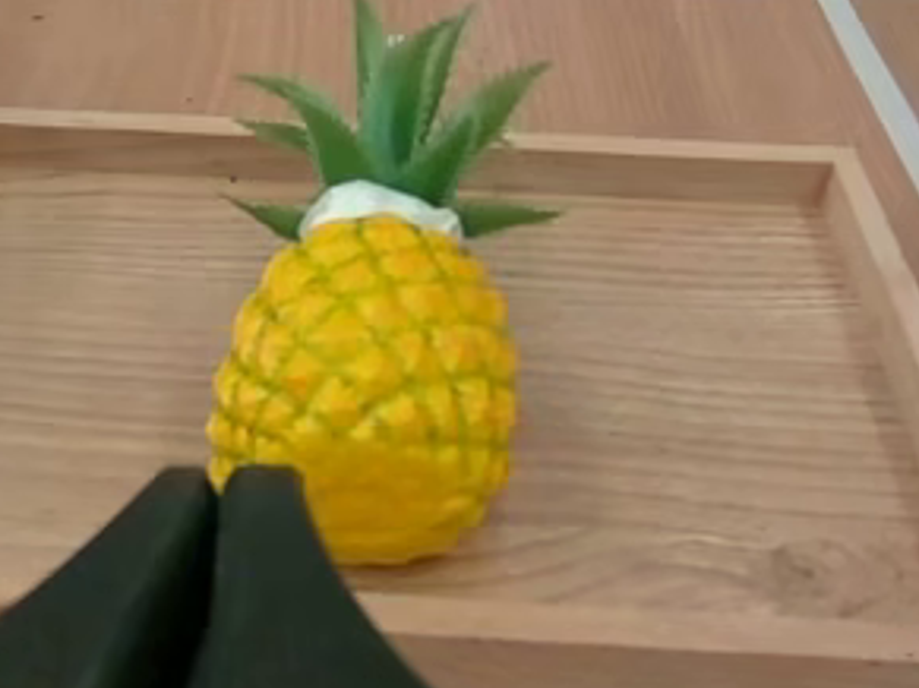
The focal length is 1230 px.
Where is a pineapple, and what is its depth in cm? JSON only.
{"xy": [367, 377], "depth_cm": 21.4}
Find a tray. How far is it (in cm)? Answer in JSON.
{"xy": [753, 528], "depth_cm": 25.4}
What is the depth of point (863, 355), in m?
0.295
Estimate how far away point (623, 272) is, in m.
0.319
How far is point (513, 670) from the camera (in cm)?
22.0
